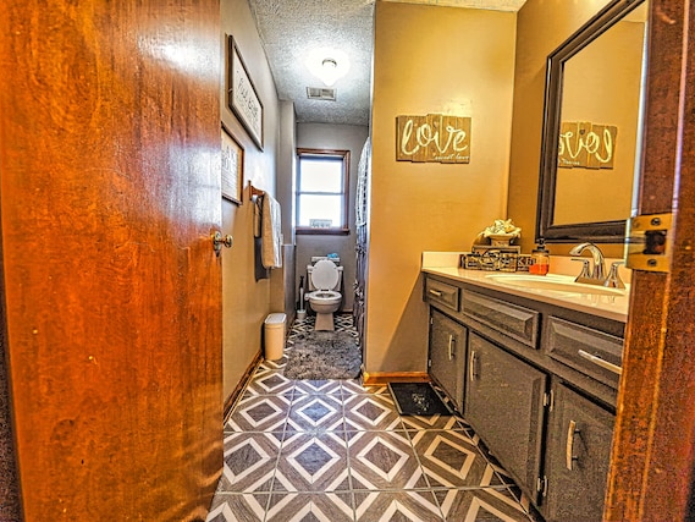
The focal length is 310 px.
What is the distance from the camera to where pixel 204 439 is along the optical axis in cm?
101

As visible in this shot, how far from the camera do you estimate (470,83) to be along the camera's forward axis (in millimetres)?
2097

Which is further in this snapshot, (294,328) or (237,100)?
(294,328)

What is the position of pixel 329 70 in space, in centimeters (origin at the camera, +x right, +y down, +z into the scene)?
(-16, -158, 257)

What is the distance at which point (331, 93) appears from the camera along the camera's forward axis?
10.6 ft

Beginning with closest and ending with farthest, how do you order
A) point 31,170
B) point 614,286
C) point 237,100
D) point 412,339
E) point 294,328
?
point 31,170 < point 614,286 < point 237,100 < point 412,339 < point 294,328

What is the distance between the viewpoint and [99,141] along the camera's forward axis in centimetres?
52

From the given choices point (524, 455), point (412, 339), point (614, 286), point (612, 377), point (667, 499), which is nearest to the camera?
point (667, 499)

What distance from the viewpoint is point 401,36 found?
2.04 metres

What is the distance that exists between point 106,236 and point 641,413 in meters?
0.79

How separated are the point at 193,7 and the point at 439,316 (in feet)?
5.96

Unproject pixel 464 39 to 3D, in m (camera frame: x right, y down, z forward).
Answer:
(0.77, -1.46, 2.07)

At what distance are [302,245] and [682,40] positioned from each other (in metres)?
3.95

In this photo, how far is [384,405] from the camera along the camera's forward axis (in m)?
1.90

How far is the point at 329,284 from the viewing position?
3899 millimetres

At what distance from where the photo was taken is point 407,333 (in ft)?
7.17

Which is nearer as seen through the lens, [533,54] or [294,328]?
[533,54]

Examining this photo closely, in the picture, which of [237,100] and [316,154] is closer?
[237,100]

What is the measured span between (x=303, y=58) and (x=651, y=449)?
3064 millimetres

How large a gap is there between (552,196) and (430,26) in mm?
1352

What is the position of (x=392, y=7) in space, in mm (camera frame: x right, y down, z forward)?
(289, -1635, 2017)

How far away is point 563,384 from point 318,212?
3574 millimetres

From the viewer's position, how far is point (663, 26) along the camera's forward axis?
0.32 metres
